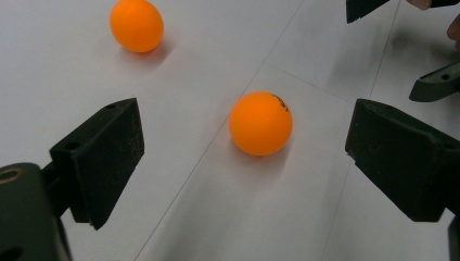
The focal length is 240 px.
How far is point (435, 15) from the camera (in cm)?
25.8
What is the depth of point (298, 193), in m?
0.153
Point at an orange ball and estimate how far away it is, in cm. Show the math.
Location: (260, 123)
Endpoints: (229, 123), (292, 123)
Span in the image = 292 - 229 = 63 px
Actual span: about 3.8 cm
Depth = focal length * actual span / span in the image = 240 * 3.8 / 63 = 14.5 cm
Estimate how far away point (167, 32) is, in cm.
21.5
